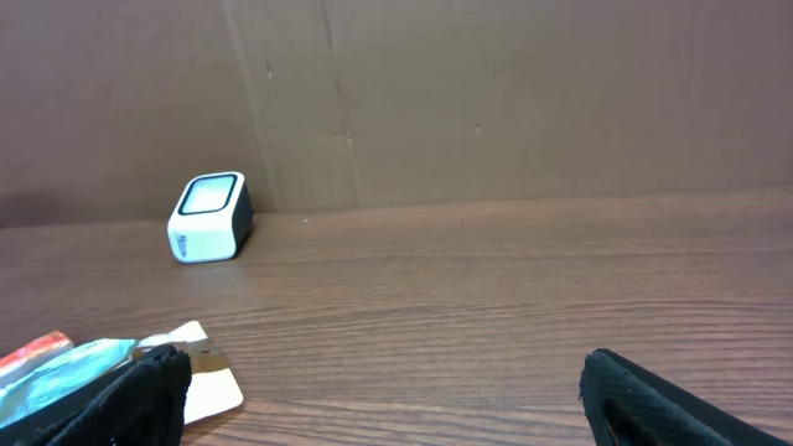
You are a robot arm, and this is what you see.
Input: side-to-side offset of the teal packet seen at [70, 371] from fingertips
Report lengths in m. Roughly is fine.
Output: Estimate: 0.25 metres to the left.
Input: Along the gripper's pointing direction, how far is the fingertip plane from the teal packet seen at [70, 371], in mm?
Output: Roughly 159 millimetres ahead of the tips.
